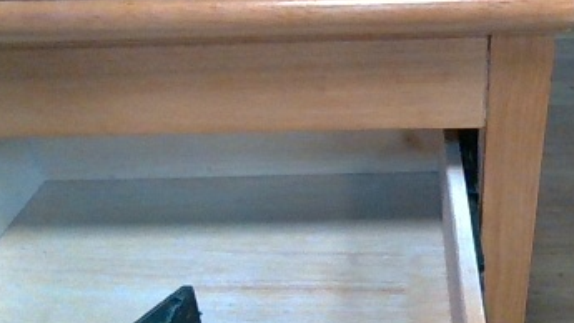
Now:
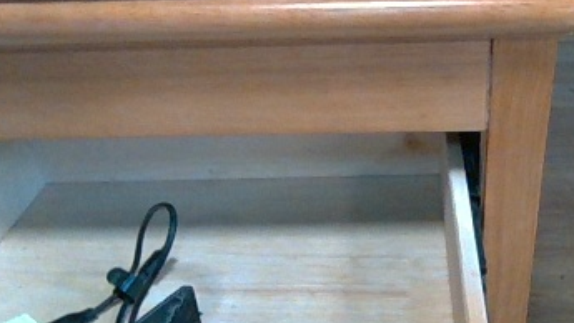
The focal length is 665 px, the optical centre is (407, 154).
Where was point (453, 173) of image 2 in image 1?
[451, 171]
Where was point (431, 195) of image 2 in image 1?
[429, 193]
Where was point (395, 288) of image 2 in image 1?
[393, 286]
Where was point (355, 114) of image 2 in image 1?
[352, 111]
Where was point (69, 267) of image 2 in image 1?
[67, 265]
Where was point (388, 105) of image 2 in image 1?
[386, 102]
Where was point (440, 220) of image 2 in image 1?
[438, 218]
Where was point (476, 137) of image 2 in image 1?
[474, 134]
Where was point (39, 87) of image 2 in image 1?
[36, 85]
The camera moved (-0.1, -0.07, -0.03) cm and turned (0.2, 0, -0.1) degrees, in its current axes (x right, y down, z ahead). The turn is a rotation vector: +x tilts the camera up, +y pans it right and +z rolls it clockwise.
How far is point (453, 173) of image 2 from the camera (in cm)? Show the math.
In image 1: (451, 171)
Lens distortion: small
Without the rotation = (451, 171) rotated by (-0.2, 0, 0.1) degrees = (451, 173)
Disparity in x = 451 - 453 = -2 px, too small to triangulate
Depth by eye ≈ 43.6 cm
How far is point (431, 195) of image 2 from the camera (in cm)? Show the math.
In image 1: (429, 193)
Lens distortion: small
Without the rotation = (429, 193) rotated by (-0.2, 0, 0.1) degrees = (429, 195)
Disparity in x = 429 - 431 = -2 px, too small to triangulate
Depth by eye ≈ 53.4 cm
